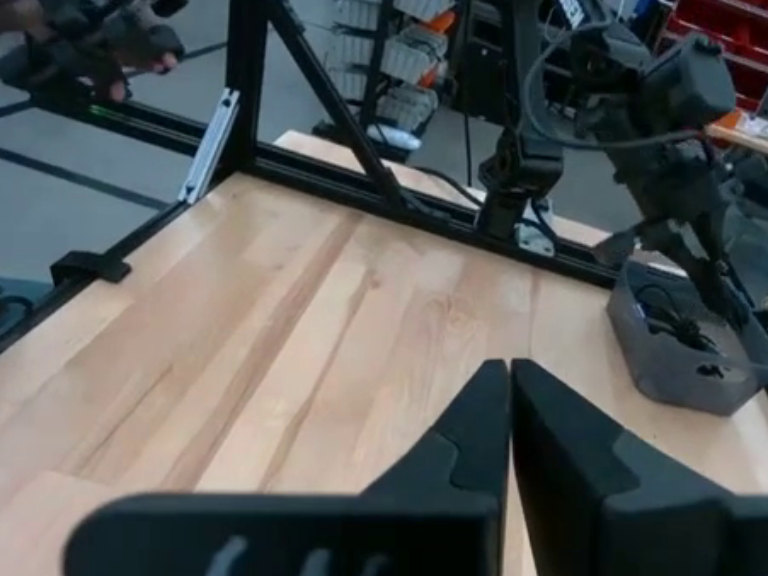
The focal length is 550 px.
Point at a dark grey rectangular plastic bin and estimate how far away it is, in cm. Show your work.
Position in the image: (663, 360)
Endpoints: (608, 302), (758, 391)
Apparent size = √((758 − 608)² + (391 − 302)²) = 174 px
Physical size ≈ 18.6 cm
Distance from the camera = focal length × physical size / apparent size = 550 × 18.6 / 174 = 58.8 cm
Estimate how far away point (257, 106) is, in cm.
68.8
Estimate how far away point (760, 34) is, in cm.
356.9
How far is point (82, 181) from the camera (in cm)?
192.9
